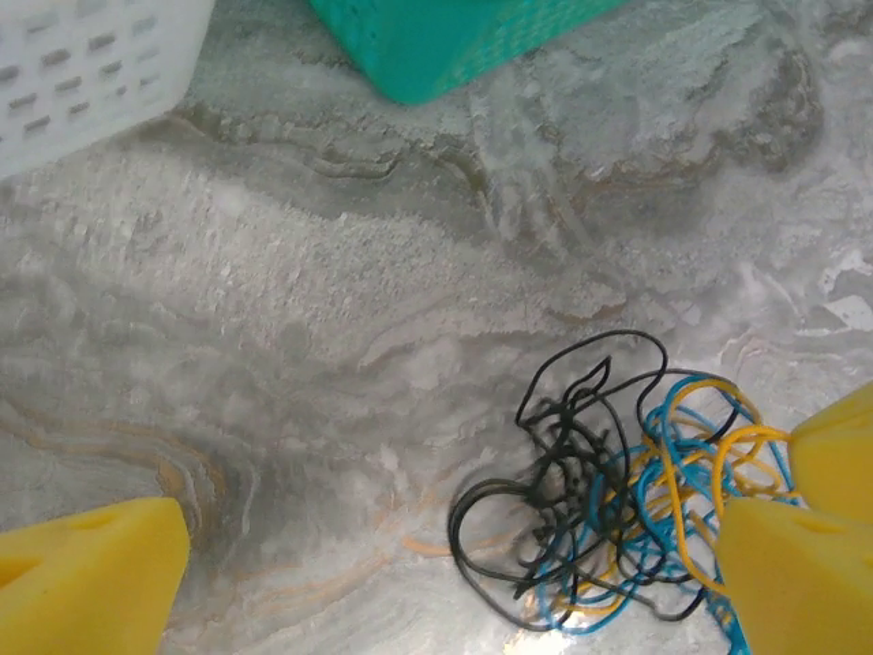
Query: After a top-bottom mirror of this image, would the part of the white basket at pixel column 92, row 68 sit in the right or left half?
Result: left
Query: Suppose a half-photo thumbnail must exclude the part of the white basket at pixel column 92, row 68. Which half, left or right, should it show?
Result: right
